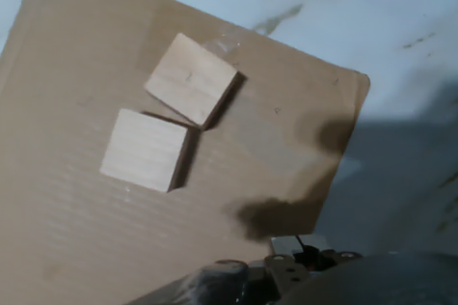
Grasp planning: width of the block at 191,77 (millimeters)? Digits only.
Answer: 51
